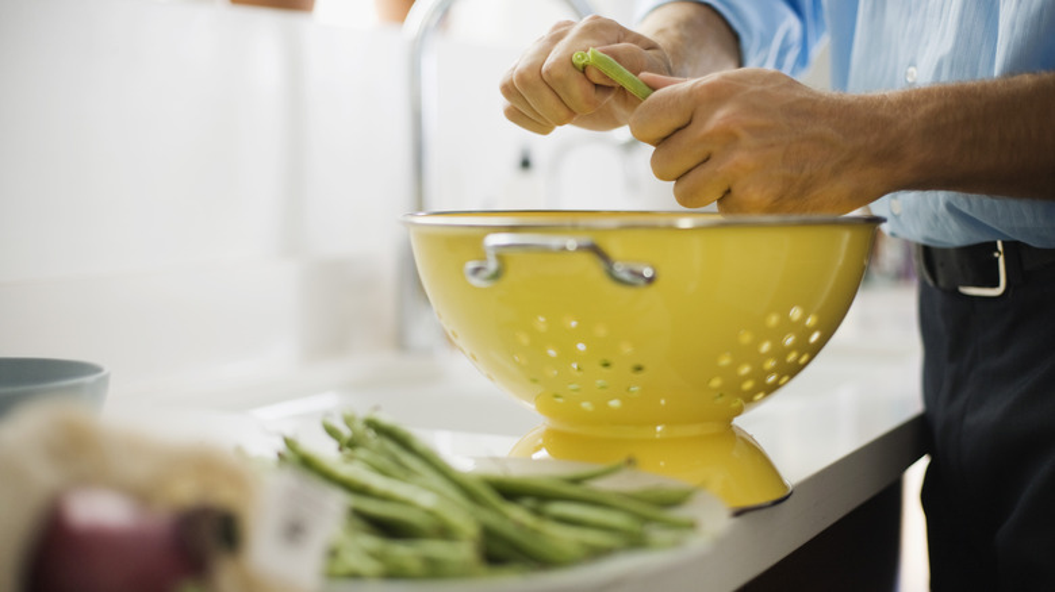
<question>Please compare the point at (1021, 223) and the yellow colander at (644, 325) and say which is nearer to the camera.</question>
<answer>the yellow colander at (644, 325)</answer>
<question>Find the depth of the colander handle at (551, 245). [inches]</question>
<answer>30.3 in</answer>
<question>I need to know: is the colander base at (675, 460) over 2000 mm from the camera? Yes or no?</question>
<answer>no</answer>
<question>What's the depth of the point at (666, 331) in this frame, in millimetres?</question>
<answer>831 mm</answer>
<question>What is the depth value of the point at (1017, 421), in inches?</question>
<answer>42.7 in</answer>
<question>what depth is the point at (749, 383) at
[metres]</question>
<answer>0.875 m</answer>
